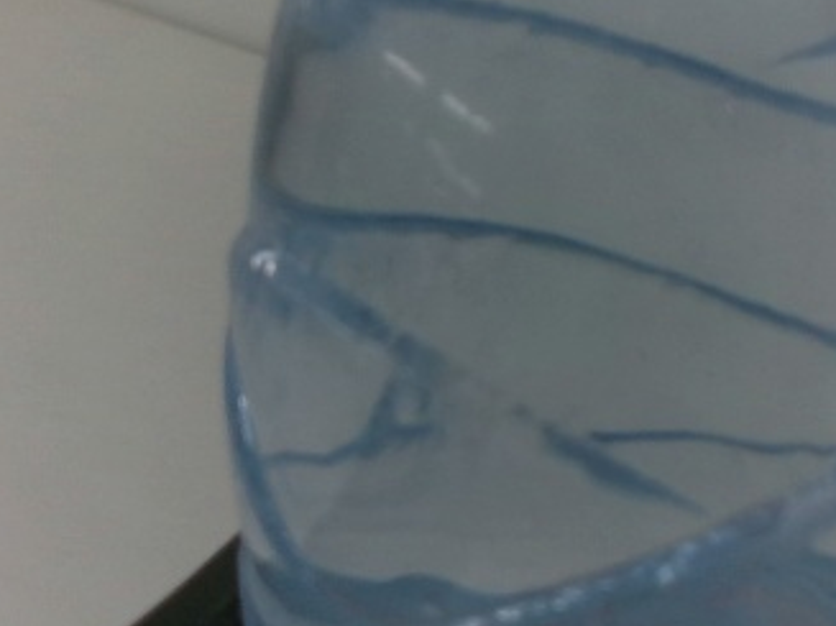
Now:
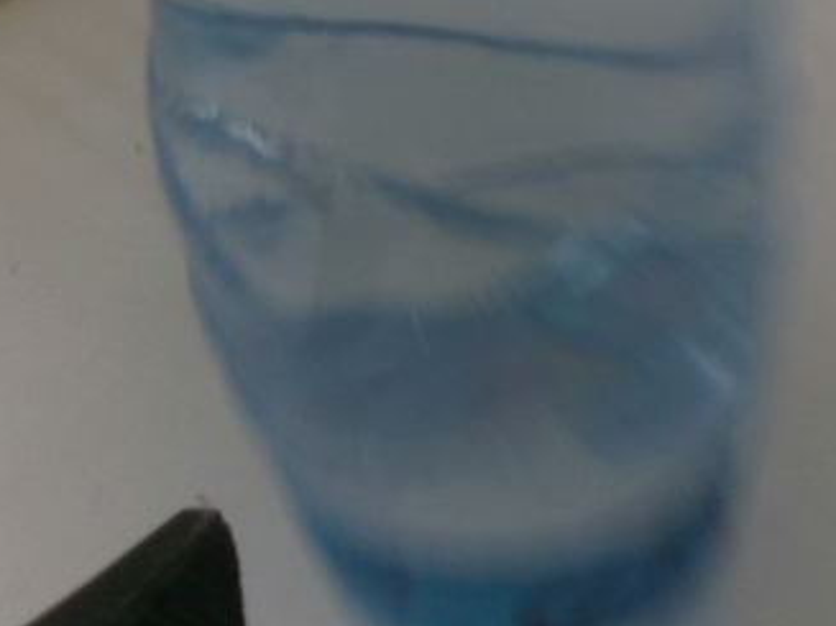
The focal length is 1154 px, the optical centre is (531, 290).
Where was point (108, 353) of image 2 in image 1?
out of view
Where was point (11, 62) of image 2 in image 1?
out of view
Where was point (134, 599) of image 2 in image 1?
on the gripper
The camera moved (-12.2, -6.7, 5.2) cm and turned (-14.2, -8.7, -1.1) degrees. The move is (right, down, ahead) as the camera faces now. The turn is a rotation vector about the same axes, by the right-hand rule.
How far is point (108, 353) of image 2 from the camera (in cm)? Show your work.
Same point in image 1: out of view, so can't triangulate
Depth ≈ 23.7 cm
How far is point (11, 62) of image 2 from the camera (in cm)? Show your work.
Same point in image 1: out of view, so can't triangulate
Depth ≈ 29.4 cm
